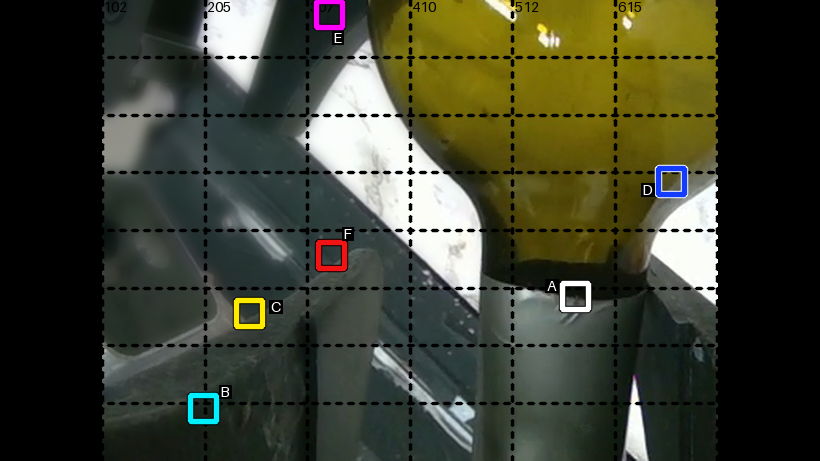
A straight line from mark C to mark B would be 44 centimetres long.
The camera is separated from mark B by 8 centimetres.
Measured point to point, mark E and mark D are 10 centimetres apart.
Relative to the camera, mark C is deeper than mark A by 40 centimetres.
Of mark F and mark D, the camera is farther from mark F.
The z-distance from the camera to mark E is 16 centimetres.
